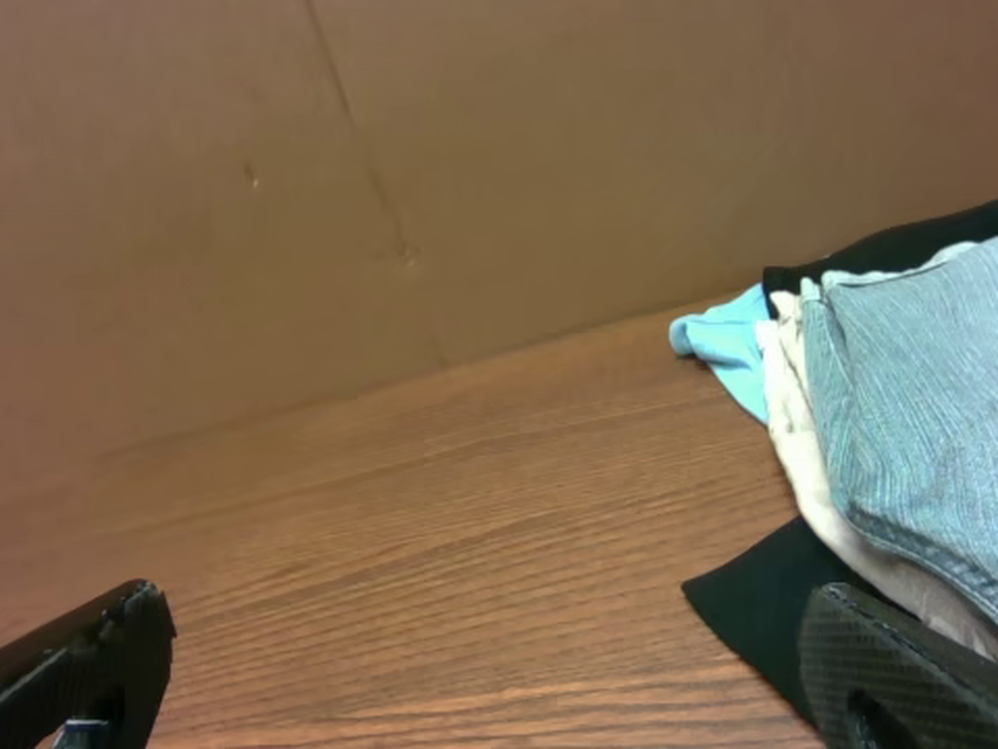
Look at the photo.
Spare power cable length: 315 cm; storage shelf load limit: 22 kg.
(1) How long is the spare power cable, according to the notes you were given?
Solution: The spare power cable is 315 cm long.
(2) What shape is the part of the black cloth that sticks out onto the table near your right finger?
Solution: A pointed corner
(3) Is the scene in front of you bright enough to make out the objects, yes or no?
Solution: Yes
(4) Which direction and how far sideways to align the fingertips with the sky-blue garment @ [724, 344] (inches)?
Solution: Right by 6.7 inches.
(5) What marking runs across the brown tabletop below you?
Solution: It has streaky wood-grain lines running across it.
